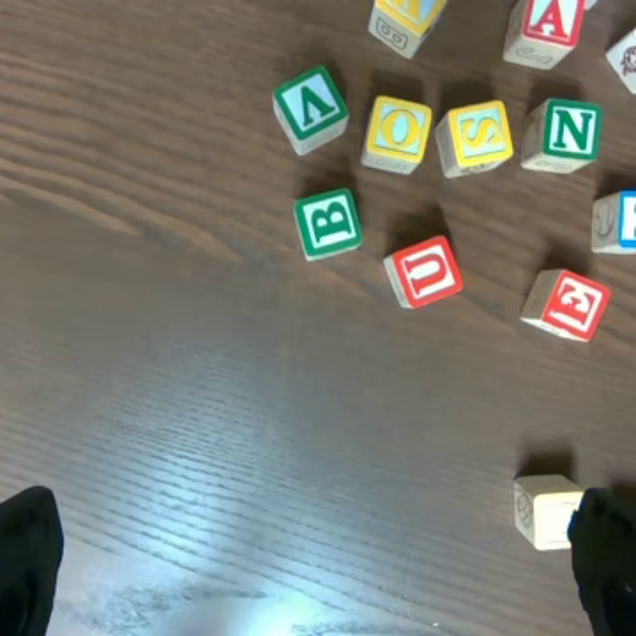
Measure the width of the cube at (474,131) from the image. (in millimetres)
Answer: Roughly 36mm.
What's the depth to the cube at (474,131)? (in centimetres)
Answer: That's 29.6cm.
